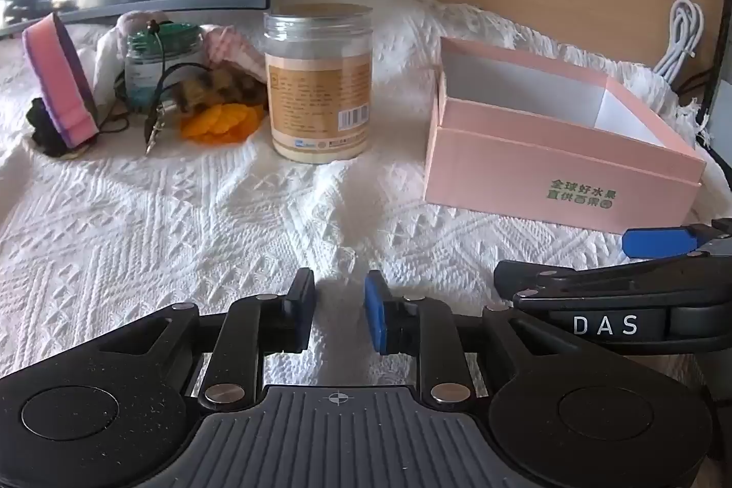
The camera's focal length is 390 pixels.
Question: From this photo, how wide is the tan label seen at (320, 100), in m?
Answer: 0.068 m

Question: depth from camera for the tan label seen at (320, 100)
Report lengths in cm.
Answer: 24.2 cm

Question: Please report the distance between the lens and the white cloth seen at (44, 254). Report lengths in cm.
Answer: 17.1 cm

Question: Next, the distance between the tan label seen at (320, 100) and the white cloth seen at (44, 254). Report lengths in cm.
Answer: 19.7 cm

